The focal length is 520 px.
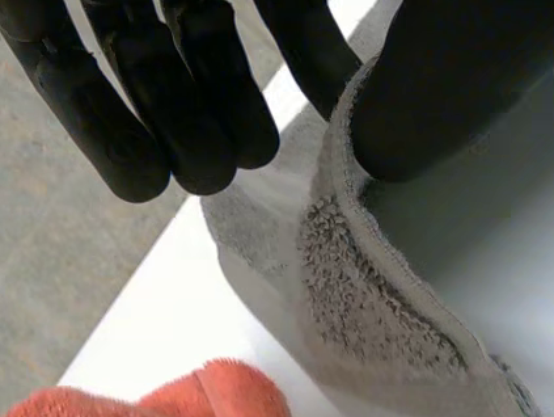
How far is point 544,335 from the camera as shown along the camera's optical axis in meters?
0.198

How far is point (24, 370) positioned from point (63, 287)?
9.9cm

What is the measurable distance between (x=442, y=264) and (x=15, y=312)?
472 millimetres

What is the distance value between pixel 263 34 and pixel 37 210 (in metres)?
0.340

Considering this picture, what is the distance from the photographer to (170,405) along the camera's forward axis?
0.270 m

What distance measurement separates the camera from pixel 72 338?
1.886ft

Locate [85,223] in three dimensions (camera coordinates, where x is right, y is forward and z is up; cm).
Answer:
(-21.3, 56.6, -1.7)

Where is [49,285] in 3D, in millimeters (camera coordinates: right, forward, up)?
(-250, 556, -84)

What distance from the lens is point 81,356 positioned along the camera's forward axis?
56.7cm

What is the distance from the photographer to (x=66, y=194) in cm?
55.3

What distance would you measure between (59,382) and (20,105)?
30.7 cm

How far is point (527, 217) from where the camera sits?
0.233m

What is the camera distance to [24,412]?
5.79 inches

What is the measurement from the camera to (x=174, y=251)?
54.0 cm

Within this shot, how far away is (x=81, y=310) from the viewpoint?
57.6 centimetres

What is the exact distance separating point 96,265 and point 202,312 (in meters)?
0.222

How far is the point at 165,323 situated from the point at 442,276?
278 mm

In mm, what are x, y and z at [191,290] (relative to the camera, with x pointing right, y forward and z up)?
(-75, 453, -72)
